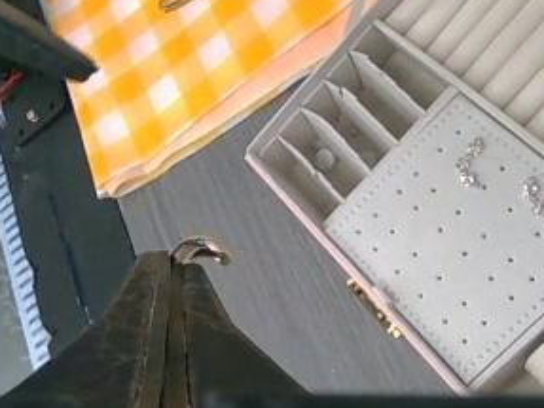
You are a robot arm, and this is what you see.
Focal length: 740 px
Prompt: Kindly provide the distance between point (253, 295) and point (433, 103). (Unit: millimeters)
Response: They're about 185 mm apart.

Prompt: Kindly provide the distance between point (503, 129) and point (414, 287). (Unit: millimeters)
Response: They're about 85 mm apart.

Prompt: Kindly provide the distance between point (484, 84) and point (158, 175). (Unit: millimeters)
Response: They're about 263 mm apart.

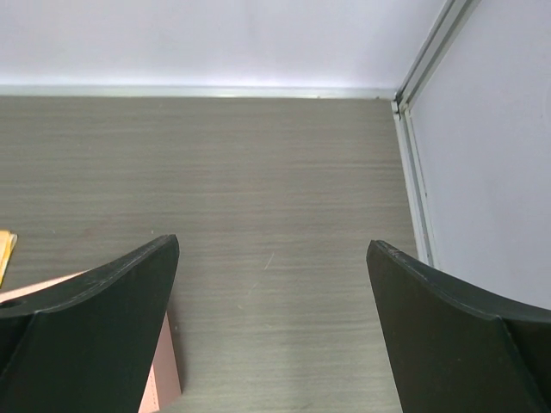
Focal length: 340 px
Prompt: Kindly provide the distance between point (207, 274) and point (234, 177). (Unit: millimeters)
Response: They're about 168 mm apart.

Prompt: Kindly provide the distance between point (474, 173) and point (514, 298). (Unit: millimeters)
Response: They're about 171 mm apart.

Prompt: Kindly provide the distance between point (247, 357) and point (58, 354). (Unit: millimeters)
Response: They're about 440 mm apart.

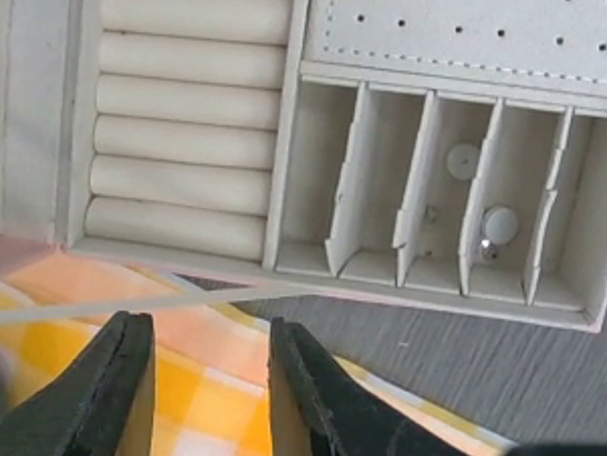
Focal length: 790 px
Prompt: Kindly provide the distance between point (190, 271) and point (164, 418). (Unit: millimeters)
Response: They're about 116 mm apart.

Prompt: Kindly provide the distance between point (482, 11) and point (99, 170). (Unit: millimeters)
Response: They're about 125 mm apart.

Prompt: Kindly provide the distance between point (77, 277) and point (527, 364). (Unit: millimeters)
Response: They're about 189 mm apart.

